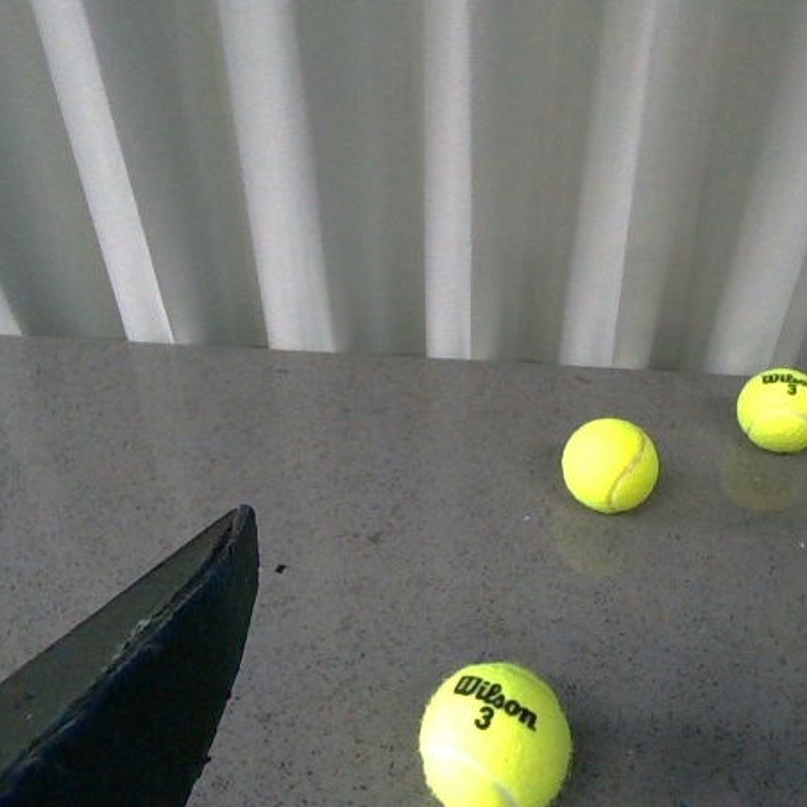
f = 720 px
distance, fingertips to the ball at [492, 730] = 9.2 in.
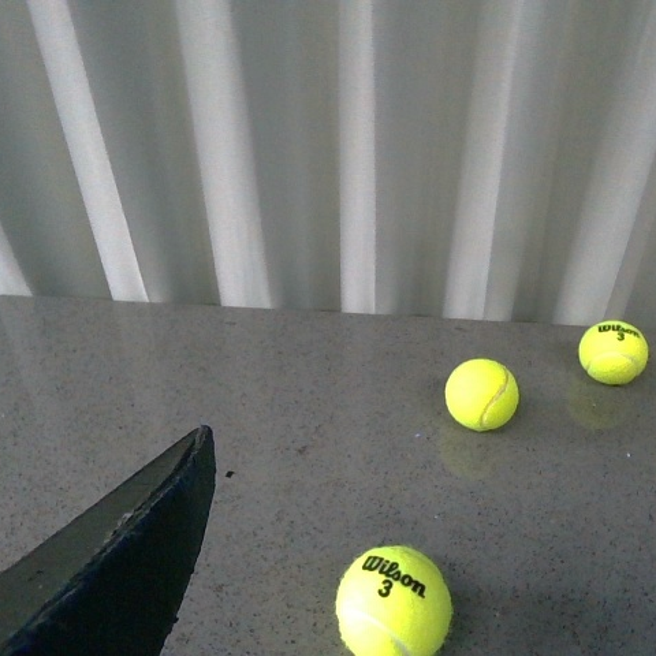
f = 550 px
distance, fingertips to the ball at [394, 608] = 9.1 in.
